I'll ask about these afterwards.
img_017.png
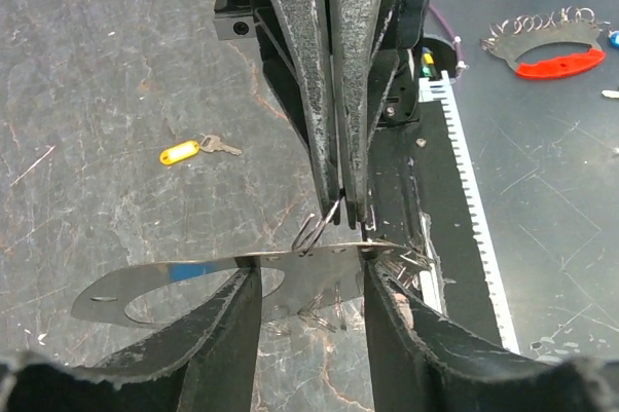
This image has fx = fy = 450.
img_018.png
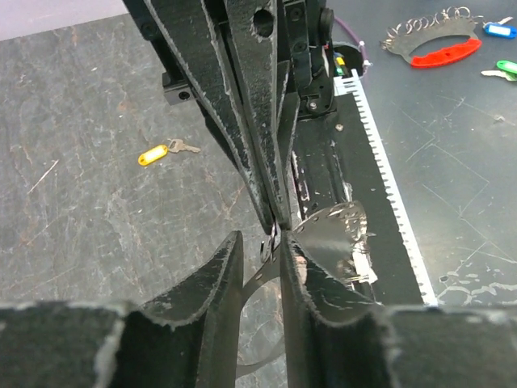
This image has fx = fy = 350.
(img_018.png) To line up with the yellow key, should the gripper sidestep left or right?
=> Left.
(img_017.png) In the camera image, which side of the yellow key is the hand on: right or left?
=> Right.
